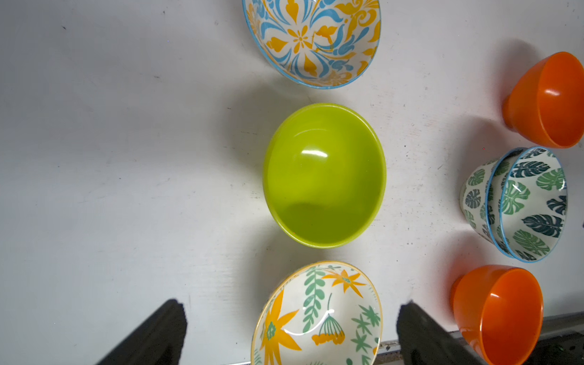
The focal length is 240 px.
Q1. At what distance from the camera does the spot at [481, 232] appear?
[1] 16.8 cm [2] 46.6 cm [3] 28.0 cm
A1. [3] 28.0 cm

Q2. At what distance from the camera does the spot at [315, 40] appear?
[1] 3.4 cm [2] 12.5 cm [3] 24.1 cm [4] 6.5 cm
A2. [3] 24.1 cm

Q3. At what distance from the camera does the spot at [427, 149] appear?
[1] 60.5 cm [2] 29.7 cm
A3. [2] 29.7 cm

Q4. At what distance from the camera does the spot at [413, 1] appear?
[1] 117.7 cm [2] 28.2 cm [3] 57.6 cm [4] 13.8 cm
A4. [2] 28.2 cm

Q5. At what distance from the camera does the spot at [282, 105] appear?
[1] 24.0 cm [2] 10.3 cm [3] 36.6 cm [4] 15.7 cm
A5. [1] 24.0 cm

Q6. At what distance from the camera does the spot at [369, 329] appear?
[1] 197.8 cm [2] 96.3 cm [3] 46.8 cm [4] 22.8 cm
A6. [4] 22.8 cm

